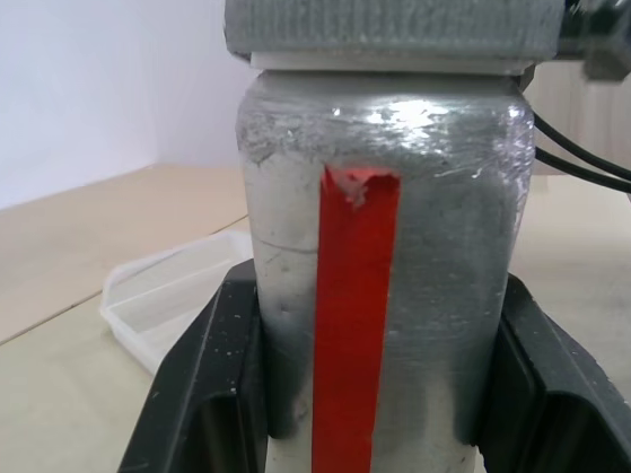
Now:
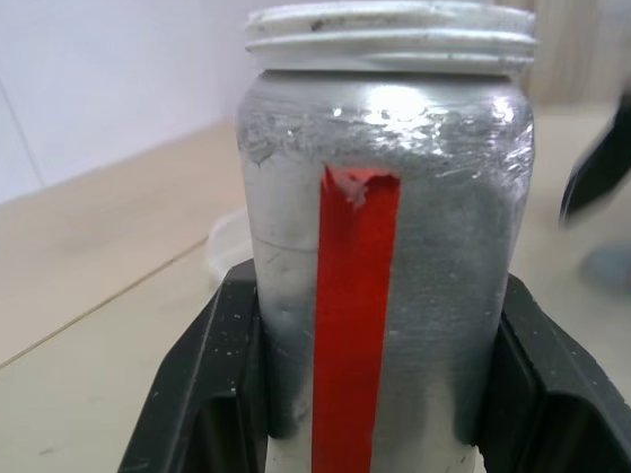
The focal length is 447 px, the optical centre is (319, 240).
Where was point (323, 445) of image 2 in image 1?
on the gripper
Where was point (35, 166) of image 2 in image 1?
out of view
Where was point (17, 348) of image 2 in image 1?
out of view
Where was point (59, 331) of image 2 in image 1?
out of view
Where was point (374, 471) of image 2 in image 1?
on the gripper
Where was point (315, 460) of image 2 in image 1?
on the gripper
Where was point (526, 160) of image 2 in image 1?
on the gripper
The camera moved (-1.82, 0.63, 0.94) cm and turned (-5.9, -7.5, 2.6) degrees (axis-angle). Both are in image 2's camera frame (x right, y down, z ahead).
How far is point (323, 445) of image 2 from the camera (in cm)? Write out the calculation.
Same point in image 1: it moves with the camera, so can't triangulate
Depth: about 6.4 cm
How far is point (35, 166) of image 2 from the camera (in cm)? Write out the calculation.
Same point in image 1: out of view, so can't triangulate
Depth: about 62.9 cm
